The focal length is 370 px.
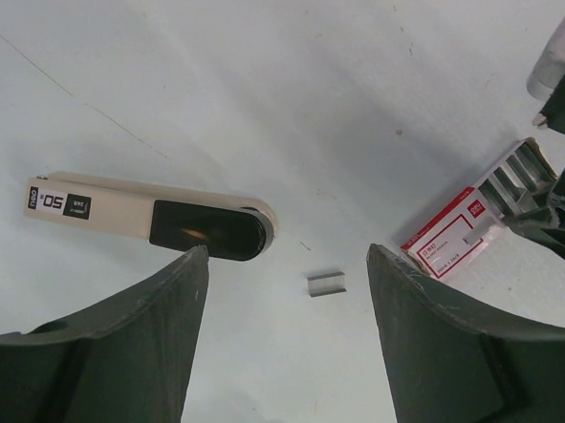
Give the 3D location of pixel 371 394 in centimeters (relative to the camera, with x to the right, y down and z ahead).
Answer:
(6.7, 13.8, 27.7)

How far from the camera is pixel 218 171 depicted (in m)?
0.256

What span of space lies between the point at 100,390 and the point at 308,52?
238 millimetres

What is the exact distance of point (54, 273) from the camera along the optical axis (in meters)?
0.257

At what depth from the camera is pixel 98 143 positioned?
0.251 m

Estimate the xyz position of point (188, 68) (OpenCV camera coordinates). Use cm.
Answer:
(-6.2, -9.5, 24.9)

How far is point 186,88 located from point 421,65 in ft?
0.533

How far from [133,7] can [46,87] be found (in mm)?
77

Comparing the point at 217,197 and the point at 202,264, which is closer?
the point at 202,264

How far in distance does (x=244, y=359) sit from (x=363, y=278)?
104 millimetres

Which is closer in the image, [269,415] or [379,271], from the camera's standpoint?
[379,271]

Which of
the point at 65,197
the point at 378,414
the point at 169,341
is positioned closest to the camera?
the point at 169,341

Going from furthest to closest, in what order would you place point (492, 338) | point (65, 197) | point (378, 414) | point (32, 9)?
point (378, 414) → point (32, 9) → point (65, 197) → point (492, 338)

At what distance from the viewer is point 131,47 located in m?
0.246

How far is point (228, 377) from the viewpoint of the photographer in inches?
10.61

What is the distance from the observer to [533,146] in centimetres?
26.1

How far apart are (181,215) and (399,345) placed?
0.447 ft

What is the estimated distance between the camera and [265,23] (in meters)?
0.250

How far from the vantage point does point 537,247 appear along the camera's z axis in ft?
0.904

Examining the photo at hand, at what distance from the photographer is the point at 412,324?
0.321ft

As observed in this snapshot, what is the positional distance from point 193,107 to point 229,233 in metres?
0.101

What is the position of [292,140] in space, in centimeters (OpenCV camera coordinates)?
(0.7, -4.9, 25.7)

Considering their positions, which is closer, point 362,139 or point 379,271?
point 379,271
